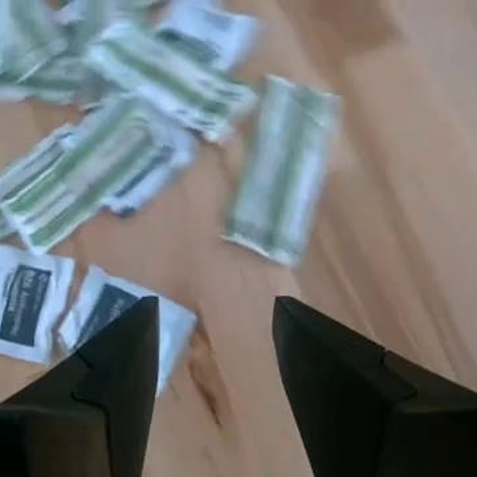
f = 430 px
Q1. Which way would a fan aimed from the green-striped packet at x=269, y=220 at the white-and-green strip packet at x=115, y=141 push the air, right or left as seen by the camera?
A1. Left.

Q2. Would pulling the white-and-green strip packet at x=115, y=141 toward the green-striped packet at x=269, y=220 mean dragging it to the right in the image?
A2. Yes.

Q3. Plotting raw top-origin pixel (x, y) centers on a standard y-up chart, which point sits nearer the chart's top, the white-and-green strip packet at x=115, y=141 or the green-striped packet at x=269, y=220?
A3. The green-striped packet.

